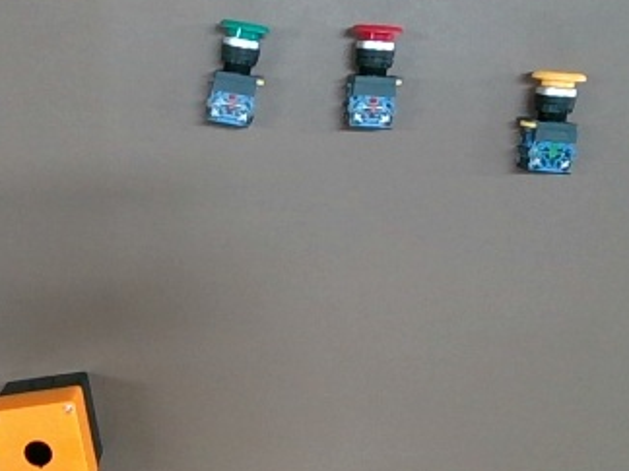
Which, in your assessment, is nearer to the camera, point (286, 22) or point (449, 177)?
point (286, 22)

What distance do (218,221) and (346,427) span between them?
0.213 meters

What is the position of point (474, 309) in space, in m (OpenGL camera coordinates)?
(0.132, -0.062, -0.653)

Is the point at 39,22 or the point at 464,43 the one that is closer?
the point at 39,22

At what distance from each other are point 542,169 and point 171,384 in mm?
348

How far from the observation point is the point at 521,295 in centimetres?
65.5

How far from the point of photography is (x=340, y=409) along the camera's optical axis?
657 millimetres

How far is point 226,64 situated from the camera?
573mm

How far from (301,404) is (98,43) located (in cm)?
34.5

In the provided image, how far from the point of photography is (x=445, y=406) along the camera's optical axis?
0.668 meters

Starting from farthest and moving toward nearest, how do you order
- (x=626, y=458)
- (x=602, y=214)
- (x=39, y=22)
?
(x=626, y=458), (x=602, y=214), (x=39, y=22)

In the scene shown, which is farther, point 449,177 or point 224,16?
point 449,177

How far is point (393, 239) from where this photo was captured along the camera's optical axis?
63.1 centimetres

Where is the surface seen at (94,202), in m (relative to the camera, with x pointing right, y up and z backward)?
(-0.179, 0.027, -0.593)

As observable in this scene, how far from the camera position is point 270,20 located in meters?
0.582

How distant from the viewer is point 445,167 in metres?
0.624

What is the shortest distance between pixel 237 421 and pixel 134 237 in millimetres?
184

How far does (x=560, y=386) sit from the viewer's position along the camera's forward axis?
677 millimetres

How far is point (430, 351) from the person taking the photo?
0.656 metres

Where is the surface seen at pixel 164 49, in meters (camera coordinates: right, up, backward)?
(-0.118, 0.146, -0.576)

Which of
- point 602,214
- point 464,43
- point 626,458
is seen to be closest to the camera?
point 464,43

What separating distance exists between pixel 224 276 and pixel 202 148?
0.107m

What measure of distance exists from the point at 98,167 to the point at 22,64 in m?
0.100
